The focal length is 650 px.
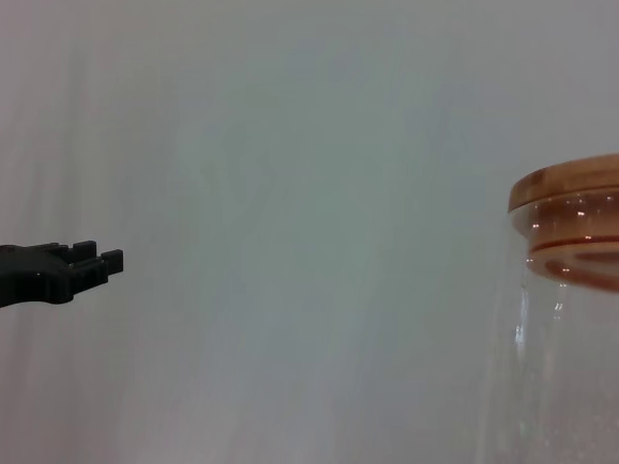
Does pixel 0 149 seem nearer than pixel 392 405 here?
No

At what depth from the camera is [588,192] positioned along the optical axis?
0.256m

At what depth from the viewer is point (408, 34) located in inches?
18.49

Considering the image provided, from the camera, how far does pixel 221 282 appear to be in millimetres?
476

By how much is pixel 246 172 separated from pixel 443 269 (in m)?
0.161

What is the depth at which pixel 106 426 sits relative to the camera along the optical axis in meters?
0.475

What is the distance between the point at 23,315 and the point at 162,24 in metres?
0.252

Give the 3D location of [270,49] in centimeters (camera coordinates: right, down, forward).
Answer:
(-2.9, -13.8, 49.1)

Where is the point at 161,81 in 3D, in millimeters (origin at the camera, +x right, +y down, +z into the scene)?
(-116, -118, 511)

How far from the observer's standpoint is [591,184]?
254 mm

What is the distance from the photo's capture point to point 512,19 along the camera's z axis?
18.24 inches

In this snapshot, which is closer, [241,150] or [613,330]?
[613,330]

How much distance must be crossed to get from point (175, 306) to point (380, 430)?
172 millimetres

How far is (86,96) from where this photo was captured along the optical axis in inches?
20.89

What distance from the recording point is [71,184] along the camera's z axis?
521 millimetres

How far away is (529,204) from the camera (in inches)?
11.25

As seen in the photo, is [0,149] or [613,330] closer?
[613,330]

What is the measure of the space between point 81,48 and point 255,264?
9.37 inches

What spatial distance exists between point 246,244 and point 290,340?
3.04 inches

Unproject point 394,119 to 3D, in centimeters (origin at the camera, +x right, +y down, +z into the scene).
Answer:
(6.1, -8.1, 46.5)

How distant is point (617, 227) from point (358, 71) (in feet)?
0.865
